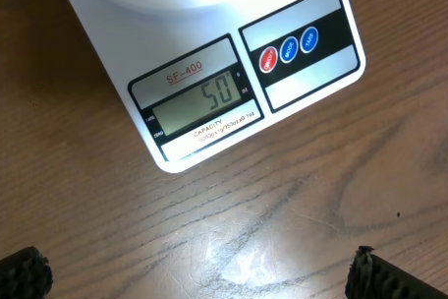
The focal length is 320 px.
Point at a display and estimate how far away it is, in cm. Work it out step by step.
Position in the image: (214, 94)
Edge pixels: (159, 122), (235, 84)
Apparent size = sqrt((235 - 159)^2 + (122 - 84)^2) = 85 px
True size ≈ 5.1 cm
Depth = focal length * true size / apparent size = 320 * 5.1 / 85 = 19.2 cm
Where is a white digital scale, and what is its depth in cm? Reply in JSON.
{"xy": [225, 53], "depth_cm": 18.7}
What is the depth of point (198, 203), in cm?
21.7
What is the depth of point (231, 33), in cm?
18.5
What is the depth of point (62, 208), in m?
0.20
